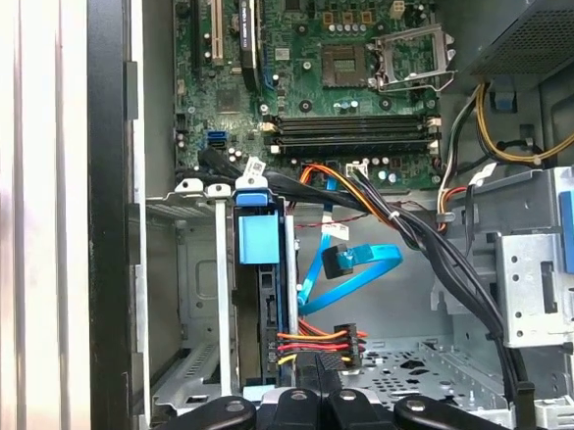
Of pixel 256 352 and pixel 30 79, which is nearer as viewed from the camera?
pixel 256 352

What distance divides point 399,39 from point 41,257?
0.40 m

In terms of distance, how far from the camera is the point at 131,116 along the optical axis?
0.20m

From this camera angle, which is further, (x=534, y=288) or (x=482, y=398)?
(x=482, y=398)

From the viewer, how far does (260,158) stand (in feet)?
1.17

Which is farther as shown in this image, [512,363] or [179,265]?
[179,265]

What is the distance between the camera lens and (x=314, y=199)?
30.1 cm

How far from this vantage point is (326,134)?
356 millimetres

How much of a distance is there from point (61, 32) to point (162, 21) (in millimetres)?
128

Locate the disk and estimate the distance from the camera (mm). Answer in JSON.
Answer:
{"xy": [255, 275], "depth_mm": 215}

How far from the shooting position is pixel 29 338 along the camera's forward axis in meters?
0.36

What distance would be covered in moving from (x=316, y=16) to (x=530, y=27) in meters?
0.18

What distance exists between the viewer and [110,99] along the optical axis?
20.0 centimetres

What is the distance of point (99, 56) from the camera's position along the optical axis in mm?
201

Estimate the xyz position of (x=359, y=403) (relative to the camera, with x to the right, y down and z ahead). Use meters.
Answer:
(0.021, 0.054, 0.110)

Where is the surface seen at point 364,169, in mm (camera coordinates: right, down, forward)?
(66, -39, 334)

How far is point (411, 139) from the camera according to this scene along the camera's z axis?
355 mm

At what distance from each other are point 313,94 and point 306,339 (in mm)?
237
